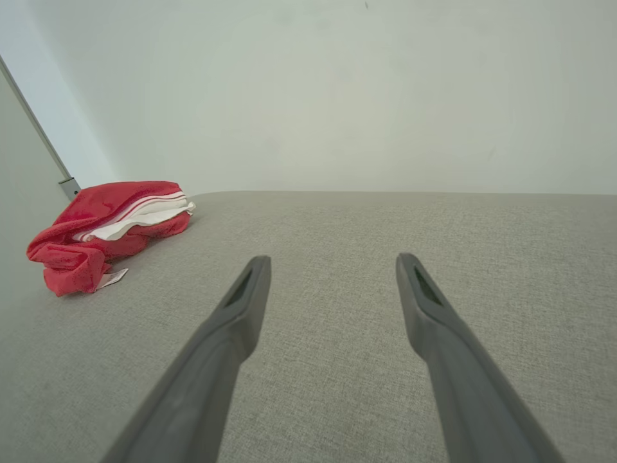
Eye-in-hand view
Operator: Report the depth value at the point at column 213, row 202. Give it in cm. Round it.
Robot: About 59 cm.
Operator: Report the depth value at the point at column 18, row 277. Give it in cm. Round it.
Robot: About 98 cm.
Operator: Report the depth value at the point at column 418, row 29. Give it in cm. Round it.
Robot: About 48 cm.
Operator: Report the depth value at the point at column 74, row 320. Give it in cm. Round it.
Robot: About 35 cm.
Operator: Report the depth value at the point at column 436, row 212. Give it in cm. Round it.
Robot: About 34 cm.
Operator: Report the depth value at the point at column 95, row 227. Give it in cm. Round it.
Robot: About 43 cm.
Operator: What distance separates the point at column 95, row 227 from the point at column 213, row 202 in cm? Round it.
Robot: About 20 cm.
